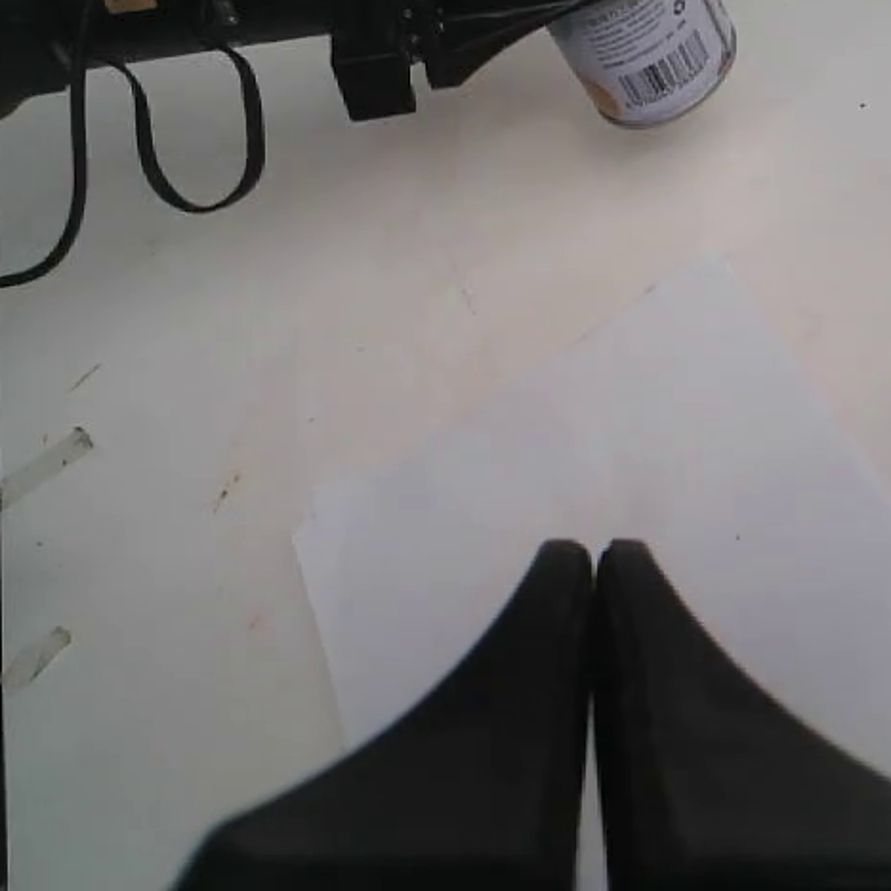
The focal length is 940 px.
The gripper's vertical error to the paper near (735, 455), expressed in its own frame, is 7.6 centimetres down.
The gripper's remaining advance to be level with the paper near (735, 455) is 23.1 centimetres.
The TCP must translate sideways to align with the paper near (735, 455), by 6.1 centimetres to the right.
